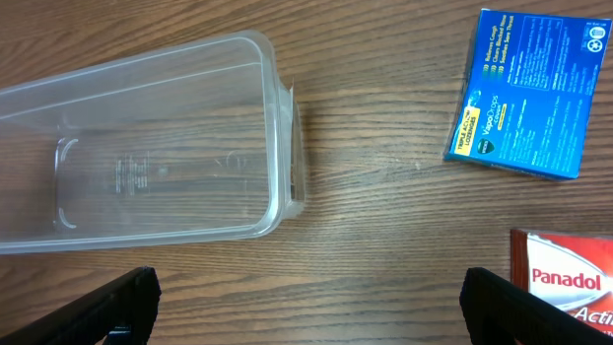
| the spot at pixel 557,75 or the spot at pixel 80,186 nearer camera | the spot at pixel 557,75 |
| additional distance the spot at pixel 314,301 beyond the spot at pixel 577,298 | 7 centimeters |
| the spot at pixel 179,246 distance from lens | 32 centimeters |
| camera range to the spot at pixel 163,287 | 32 centimeters |
